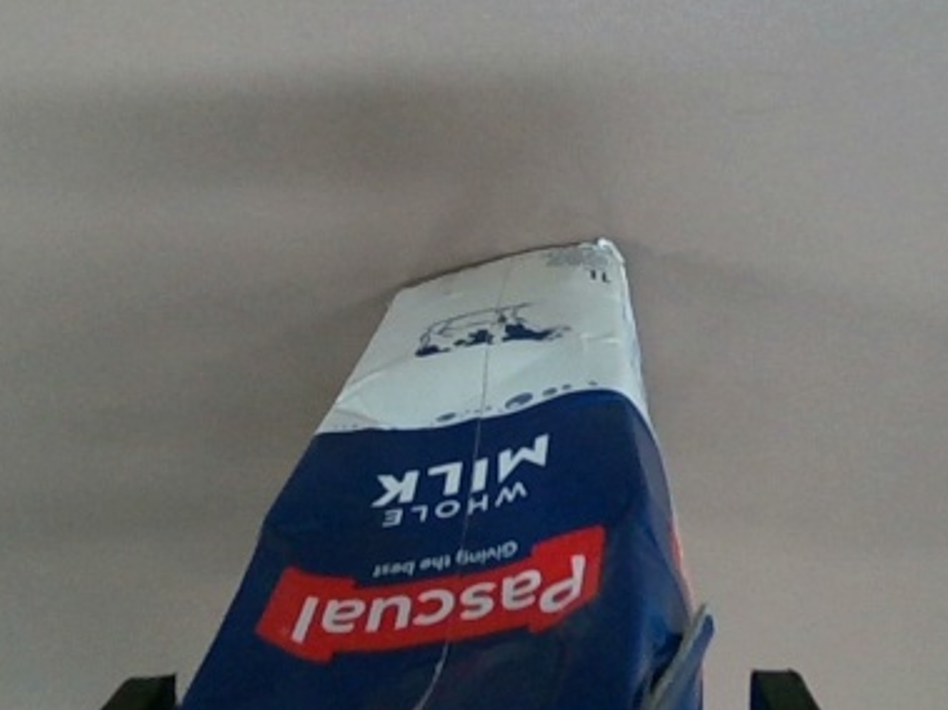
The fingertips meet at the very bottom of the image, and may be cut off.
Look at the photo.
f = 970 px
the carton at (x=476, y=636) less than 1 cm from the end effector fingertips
no
